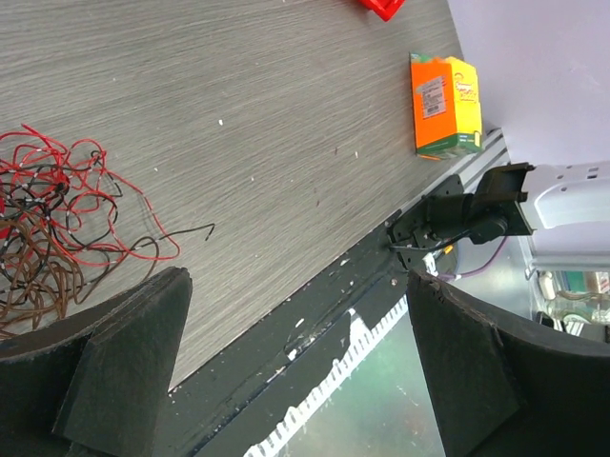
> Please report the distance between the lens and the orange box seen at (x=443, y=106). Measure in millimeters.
That's 515 mm.
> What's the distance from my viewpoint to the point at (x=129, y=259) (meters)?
It's 0.302 m away.
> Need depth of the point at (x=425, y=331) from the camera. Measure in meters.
The camera is 0.127 m from the point at (x=425, y=331).
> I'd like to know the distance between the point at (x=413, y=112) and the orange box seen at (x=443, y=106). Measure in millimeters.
51 mm
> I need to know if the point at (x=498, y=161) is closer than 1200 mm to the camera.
yes
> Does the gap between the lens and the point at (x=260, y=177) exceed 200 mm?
yes
